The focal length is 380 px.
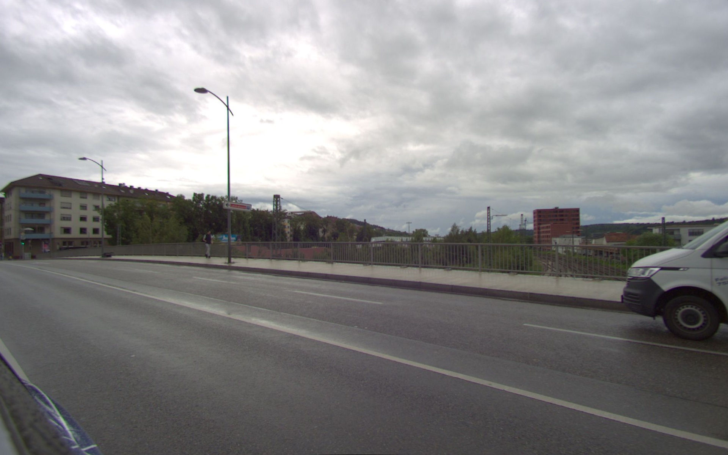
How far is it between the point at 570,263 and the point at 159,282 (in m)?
12.9

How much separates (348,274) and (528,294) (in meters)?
6.18

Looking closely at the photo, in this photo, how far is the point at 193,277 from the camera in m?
14.2

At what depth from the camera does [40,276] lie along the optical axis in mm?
15214

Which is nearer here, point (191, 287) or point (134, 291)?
point (134, 291)

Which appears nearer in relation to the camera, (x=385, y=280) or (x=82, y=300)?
(x=82, y=300)

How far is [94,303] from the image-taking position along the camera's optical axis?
831 cm

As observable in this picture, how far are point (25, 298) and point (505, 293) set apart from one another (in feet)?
38.5

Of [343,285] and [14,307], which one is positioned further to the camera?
[343,285]

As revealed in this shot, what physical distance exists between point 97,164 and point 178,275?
2637 centimetres

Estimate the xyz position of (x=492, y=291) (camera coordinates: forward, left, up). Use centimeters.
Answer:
(972, -345, -163)

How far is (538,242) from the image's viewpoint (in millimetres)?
11899

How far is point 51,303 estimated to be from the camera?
8605mm

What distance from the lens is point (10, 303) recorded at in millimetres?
8653

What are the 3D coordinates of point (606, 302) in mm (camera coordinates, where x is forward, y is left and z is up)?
(8071, -5301, -1573)

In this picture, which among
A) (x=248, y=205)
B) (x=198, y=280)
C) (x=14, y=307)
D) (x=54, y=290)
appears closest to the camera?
(x=14, y=307)

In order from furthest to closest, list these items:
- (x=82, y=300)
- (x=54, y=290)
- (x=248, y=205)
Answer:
(x=248, y=205) → (x=54, y=290) → (x=82, y=300)

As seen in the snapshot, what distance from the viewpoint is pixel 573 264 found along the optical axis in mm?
11206

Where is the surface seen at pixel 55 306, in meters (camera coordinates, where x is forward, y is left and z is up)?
(8.05, 6.45, -1.67)

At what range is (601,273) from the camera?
35.3ft

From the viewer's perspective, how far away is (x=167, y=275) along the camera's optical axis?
15.1 m

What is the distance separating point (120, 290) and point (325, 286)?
5729 mm

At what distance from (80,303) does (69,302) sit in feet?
0.79
